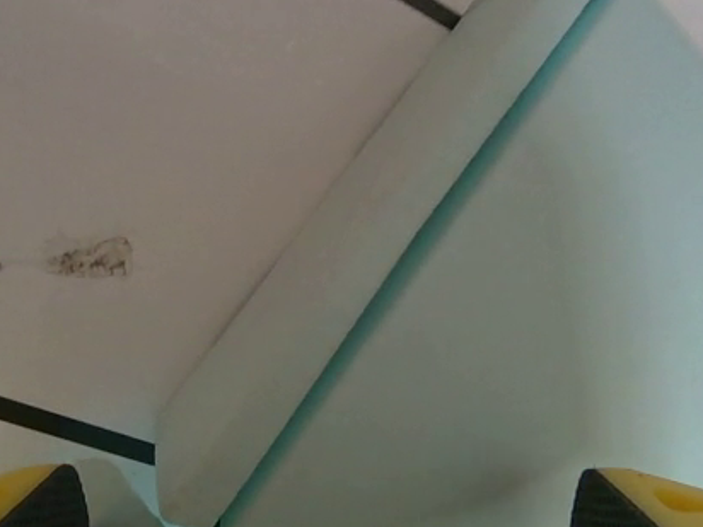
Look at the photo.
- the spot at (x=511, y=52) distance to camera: 9.9 cm
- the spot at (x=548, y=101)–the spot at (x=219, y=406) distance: 6.6 cm
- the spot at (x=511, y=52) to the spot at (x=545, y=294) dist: 3.6 cm
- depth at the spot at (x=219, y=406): 9.9 cm
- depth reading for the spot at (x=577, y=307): 10.6 cm
